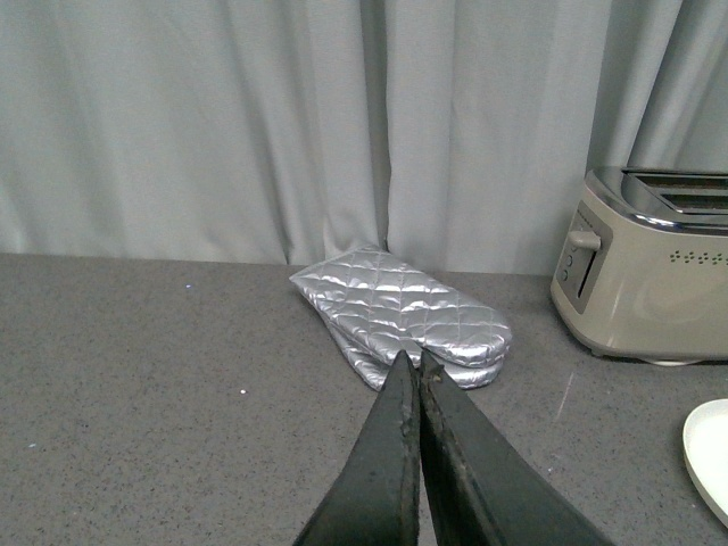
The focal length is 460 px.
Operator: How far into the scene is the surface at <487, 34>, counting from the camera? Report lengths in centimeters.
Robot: About 51.4 cm.
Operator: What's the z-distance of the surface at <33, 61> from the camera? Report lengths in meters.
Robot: I'd estimate 0.545 m.
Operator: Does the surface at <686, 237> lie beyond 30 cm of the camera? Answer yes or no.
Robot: Yes.
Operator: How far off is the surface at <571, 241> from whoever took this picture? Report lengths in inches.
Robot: Roughly 19.5 in.
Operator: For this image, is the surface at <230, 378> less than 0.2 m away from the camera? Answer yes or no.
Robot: No.
